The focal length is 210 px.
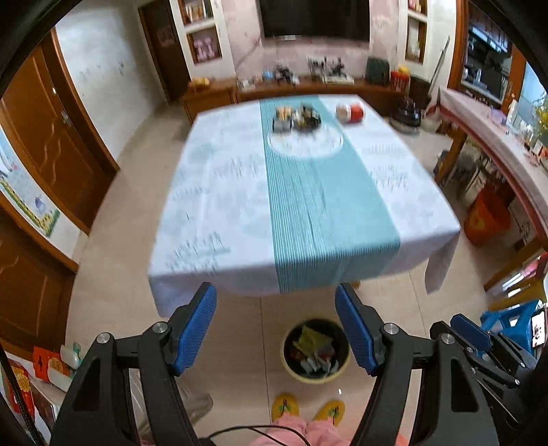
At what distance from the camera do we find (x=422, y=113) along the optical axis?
5.378 ft

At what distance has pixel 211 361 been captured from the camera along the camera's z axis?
0.803 meters

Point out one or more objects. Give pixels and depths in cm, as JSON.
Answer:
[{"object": "round waste bin", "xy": [315, 350], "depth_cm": 69.2}, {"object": "teal runner", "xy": [318, 212], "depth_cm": 38.2}, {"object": "table", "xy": [222, 206], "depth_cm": 41.5}]

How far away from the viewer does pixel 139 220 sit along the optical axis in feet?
4.405

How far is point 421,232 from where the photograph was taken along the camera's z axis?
33.2 cm

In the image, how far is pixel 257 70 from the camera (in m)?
1.678

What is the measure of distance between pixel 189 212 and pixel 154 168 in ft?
5.499

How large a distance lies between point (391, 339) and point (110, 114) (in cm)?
283.0

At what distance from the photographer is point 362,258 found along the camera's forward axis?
34.8 centimetres

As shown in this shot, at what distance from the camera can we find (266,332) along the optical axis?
86.5 centimetres

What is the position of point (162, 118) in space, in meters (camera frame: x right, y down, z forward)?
(-1.612, -1.657, 2.442)

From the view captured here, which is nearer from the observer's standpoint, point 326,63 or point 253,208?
point 253,208

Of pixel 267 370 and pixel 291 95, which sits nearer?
pixel 267 370

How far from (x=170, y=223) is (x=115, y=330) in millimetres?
1054

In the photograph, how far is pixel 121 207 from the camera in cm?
146.1

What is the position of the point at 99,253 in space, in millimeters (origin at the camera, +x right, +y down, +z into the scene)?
(-1347, 166, 1221)

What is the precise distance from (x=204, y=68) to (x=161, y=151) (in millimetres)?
963

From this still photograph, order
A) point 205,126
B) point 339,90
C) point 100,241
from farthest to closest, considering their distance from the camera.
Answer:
point 339,90 → point 100,241 → point 205,126
